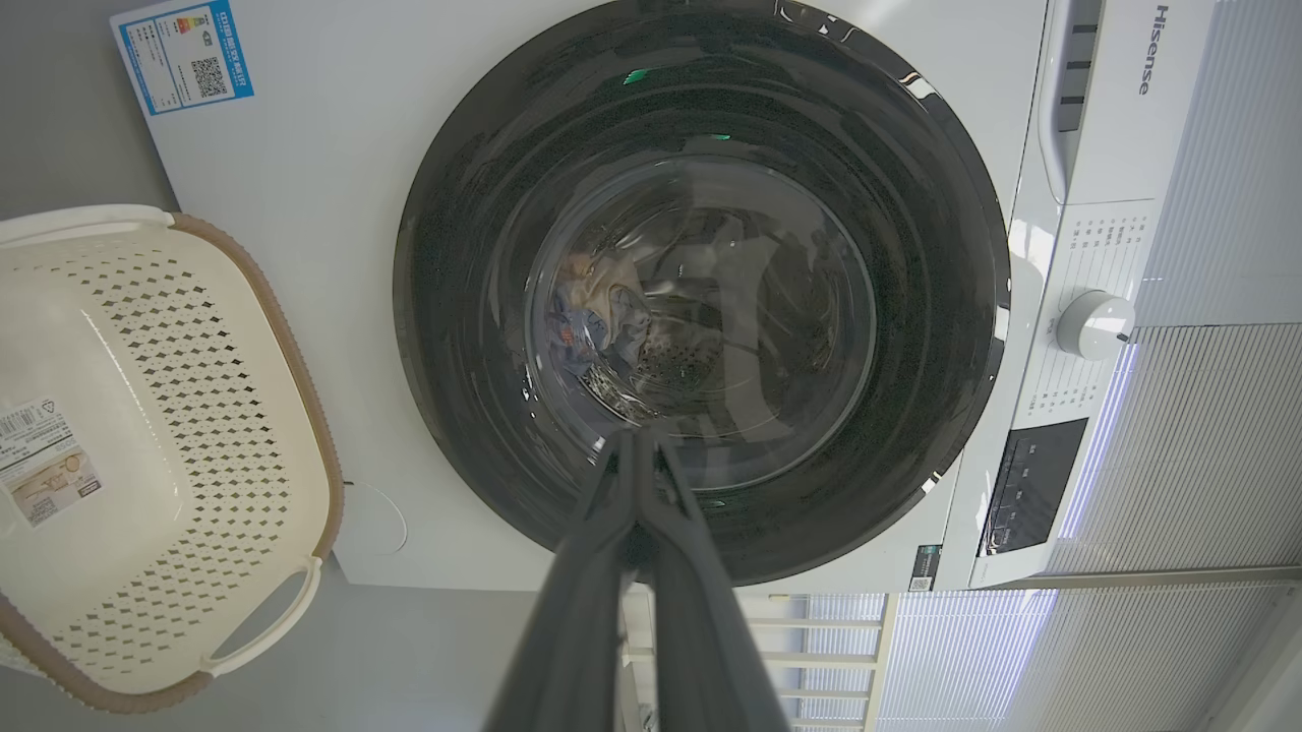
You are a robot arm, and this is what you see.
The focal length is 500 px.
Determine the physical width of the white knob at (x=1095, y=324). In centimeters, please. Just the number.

5.4

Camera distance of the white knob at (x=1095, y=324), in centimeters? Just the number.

35.2

